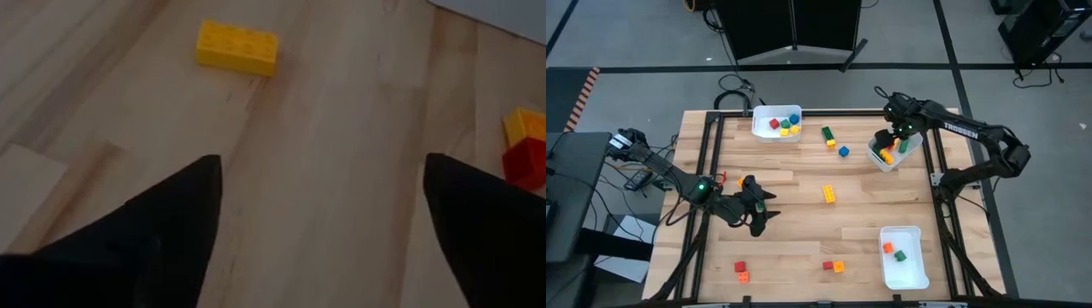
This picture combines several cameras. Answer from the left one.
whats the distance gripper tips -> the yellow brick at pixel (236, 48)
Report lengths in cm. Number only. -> 22.9
